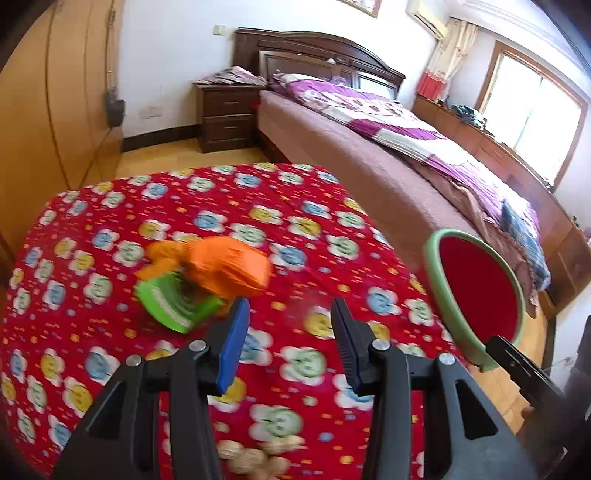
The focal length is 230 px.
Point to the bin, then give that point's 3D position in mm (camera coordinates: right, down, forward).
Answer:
(477, 292), at (377, 99, 345)

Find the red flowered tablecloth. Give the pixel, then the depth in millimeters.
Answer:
[296, 229], 284 millimeters

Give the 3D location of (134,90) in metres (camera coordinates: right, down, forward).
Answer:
(-1.170, -1.130, 1.070)

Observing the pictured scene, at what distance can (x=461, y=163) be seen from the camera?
42.30 inches

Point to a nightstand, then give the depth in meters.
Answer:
(225,115), 1.345 meters

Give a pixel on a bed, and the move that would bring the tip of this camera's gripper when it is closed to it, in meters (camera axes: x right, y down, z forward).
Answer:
[406, 155], offset (0.504, -0.426, 0.732)

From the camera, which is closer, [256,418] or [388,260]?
[256,418]

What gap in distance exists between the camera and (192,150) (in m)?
1.48

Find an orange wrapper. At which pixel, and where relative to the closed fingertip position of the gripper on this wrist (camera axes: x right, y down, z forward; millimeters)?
(225, 268), offset (-50, -17, 34)

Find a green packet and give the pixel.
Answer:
(172, 305)

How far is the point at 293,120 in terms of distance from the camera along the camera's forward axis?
3.660 feet

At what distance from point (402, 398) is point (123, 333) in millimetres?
216

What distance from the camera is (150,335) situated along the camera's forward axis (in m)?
0.16

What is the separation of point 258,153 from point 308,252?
1505mm

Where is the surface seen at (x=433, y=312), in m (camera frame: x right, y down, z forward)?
(0.165, 0.081, 0.223)

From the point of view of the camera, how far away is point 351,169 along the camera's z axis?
86.1 cm

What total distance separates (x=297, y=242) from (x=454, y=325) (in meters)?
0.22

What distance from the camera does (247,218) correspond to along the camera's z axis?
283 mm

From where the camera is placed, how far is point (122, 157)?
4.317 ft

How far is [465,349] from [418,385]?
223 mm

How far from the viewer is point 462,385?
0.163 ft

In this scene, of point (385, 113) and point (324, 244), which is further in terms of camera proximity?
point (385, 113)

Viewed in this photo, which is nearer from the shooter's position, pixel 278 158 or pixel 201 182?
pixel 201 182
